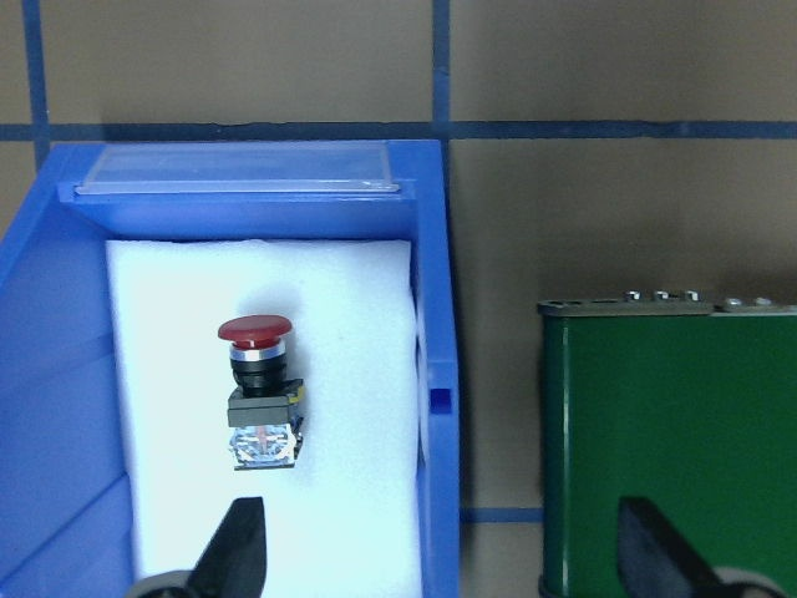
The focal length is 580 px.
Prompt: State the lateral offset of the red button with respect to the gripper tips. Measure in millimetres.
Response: Left by 89 millimetres

